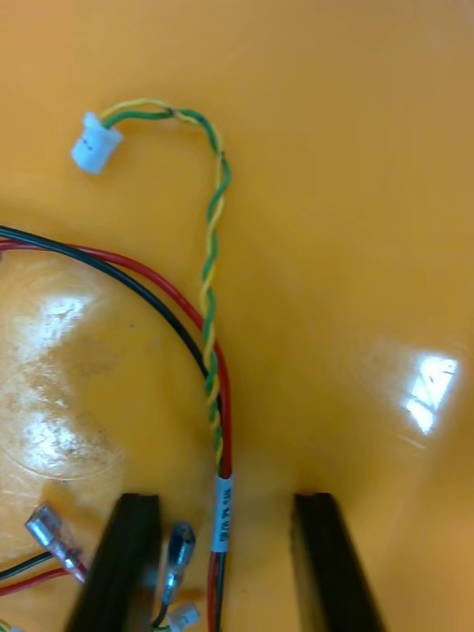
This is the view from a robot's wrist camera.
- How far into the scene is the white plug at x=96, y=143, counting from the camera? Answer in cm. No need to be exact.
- 6 cm
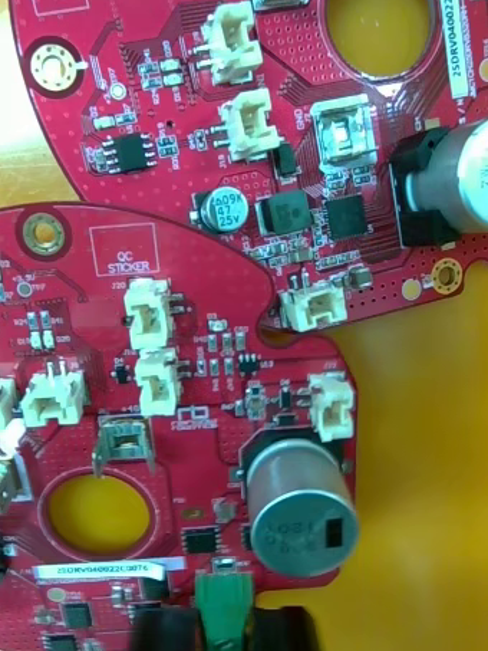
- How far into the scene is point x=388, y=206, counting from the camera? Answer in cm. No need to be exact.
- 10 cm
